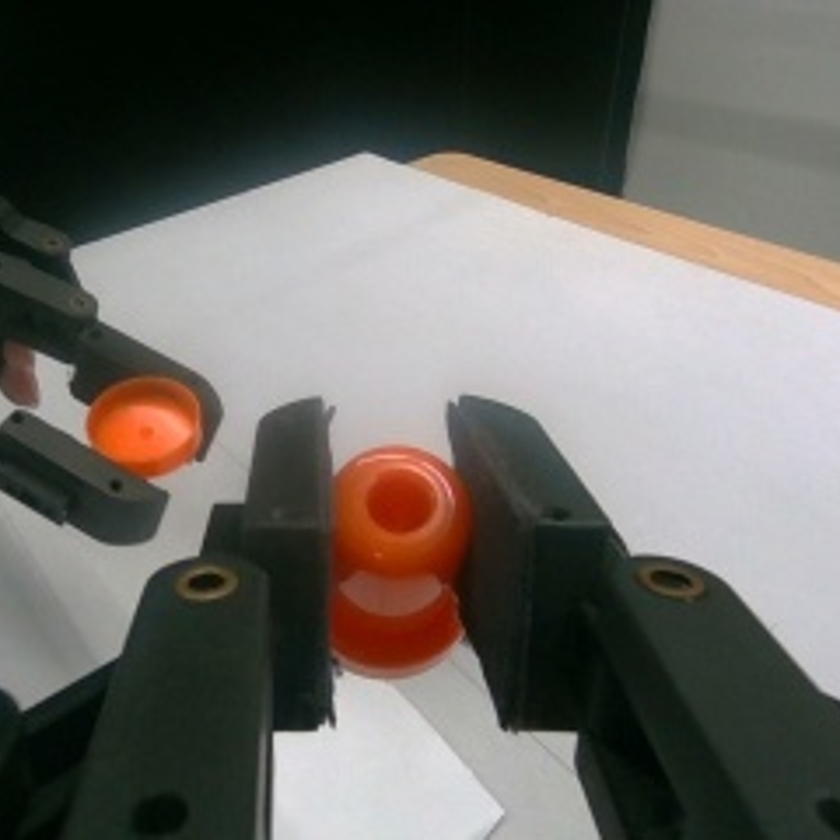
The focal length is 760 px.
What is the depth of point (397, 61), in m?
1.120
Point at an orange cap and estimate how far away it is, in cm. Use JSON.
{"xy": [145, 425], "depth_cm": 18.0}
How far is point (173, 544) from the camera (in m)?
0.295
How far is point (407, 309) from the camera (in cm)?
42.6
